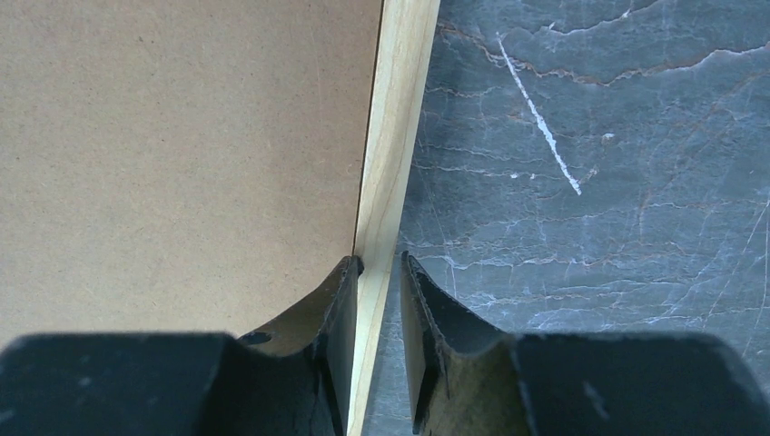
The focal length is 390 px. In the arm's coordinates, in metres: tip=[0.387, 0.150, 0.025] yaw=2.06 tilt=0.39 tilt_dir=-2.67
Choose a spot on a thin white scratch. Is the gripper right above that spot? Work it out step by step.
Thin white scratch: pixel (511, 68)
Going straight down, the gripper lands at: (378, 252)
Offset right in the picture ≈ 0.043 m
Offset up in the picture ≈ 0.069 m
Picture right, in the arm's axes = (cos(yaw), sin(yaw)) = (cos(2.06), sin(2.06)) = (-0.470, 0.883)
Picture up, in the arm's axes = (-sin(yaw), cos(yaw)) = (-0.883, -0.470)
Move = offset right × picture right + offset up × picture up = 0.043 × (-0.470, 0.883) + 0.069 × (-0.883, -0.470) = (-0.081, 0.006) m
Goal = tip + move = (0.387, 0.150) + (-0.081, 0.006) = (0.306, 0.156) m
Length of the move = √((-0.081)² + 0.006²) = 0.081 m
Lined up (within 0.02 m)? 0.081 ≥ 0.02, so no
